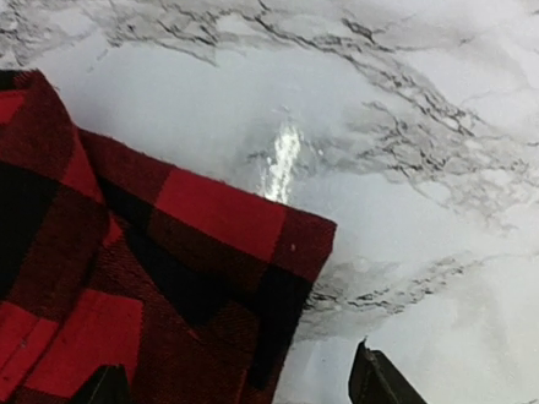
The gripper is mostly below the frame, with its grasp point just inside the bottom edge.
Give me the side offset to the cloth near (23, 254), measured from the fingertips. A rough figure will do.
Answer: Left: 2 in
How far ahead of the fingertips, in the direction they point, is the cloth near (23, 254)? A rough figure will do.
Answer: ~1 in
